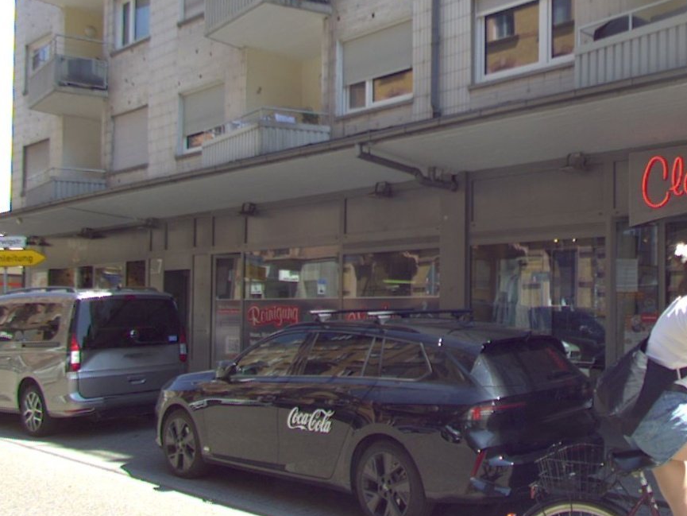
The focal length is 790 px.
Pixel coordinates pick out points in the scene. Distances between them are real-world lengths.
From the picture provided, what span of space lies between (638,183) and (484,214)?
246 cm

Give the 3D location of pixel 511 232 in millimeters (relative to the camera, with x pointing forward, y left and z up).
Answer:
(11069, -2404, 353)

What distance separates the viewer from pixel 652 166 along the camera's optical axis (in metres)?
9.45

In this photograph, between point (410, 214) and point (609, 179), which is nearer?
point (609, 179)

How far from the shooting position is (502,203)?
11.2m

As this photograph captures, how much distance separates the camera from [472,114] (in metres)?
9.16

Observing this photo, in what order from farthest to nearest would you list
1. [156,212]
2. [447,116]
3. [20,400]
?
[156,212] > [20,400] > [447,116]

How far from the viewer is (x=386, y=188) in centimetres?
1295

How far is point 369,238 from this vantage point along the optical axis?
43.4 ft

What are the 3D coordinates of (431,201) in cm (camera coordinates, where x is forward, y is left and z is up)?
(1224, -139, 85)

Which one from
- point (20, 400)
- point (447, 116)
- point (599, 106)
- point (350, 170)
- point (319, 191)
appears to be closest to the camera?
point (599, 106)

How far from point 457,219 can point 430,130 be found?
7.40 feet

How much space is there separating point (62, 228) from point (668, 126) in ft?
52.5

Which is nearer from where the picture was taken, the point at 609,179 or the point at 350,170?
the point at 609,179

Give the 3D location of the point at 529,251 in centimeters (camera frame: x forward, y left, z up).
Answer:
(1228, -295, 10)

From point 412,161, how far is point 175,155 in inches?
292

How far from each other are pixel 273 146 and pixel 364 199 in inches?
68.2

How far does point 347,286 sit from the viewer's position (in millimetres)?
13575

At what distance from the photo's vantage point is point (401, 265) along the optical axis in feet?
66.2

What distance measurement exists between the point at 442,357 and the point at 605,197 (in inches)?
221

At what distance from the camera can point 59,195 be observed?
18.9m

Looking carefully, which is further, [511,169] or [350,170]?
[350,170]

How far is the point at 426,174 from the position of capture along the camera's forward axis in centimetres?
1203
